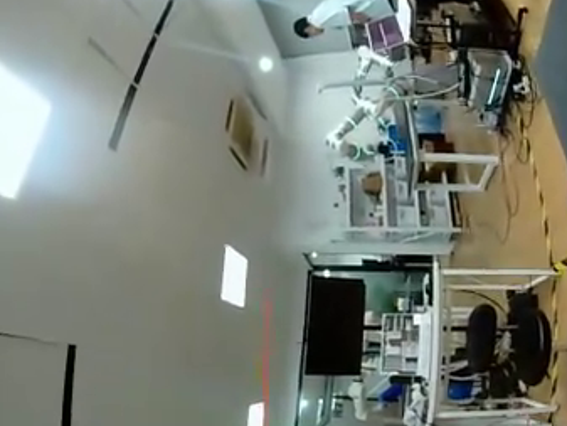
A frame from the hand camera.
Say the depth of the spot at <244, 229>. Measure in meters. It's roughly 4.156 m from the lens.
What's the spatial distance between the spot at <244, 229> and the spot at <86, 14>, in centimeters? Just about 292.6 cm.
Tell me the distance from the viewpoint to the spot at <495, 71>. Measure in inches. I'd estimate 73.2 in.
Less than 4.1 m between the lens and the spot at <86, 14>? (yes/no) Yes
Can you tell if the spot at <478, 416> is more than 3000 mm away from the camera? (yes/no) No
